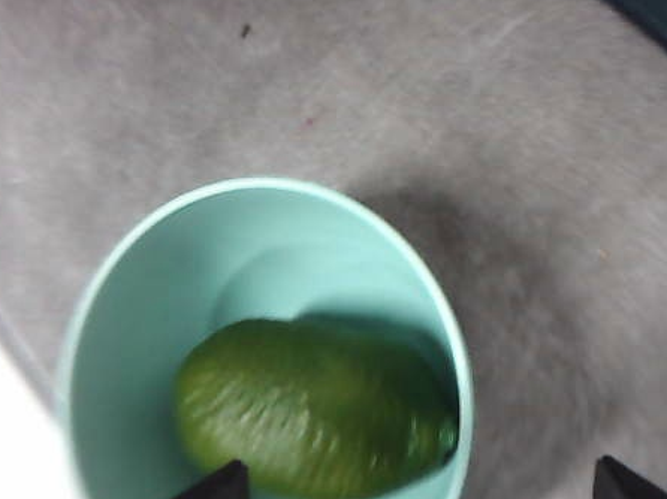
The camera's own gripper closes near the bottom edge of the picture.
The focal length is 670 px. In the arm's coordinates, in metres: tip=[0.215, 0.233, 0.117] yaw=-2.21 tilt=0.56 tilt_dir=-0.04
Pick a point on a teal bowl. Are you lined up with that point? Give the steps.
Teal bowl: at (237, 250)
Spot straight below the gripper: (519, 439)
Gap right in the picture: about -0.079 m
Gap up in the picture: about 0.056 m
Picture right, in the arm's axes = (cos(yaw), sin(yaw)) = (cos(-2.21), sin(-2.21)) = (-0.597, -0.803)
Picture up, in the arm's axes = (-sin(yaw), cos(yaw)) = (0.803, -0.597)
Move = gap right * picture right + gap up * picture up = -0.079 * (-0.597, -0.803) + 0.056 * (0.803, -0.597) = (0.092, 0.030) m
Target = tip + move = (0.215, 0.233) + (0.092, 0.030) = (0.307, 0.263) m
Distance to move = sqrt(0.092^2 + 0.030^2) = 0.097 m
Lined up (within 0.02 m)? 0.097 >= 0.02, so no
